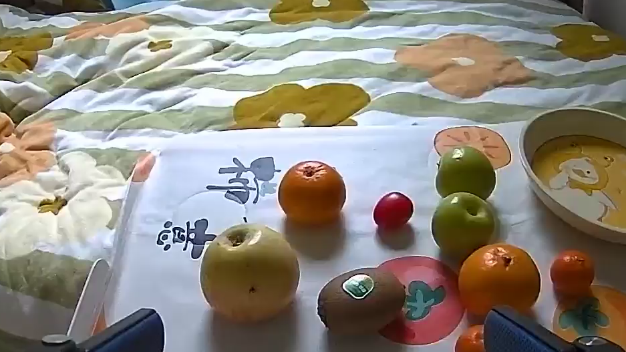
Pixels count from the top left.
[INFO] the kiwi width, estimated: 6.2 cm
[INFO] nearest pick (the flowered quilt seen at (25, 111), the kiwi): the kiwi
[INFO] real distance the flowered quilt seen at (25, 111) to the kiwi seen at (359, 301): 99.8 cm
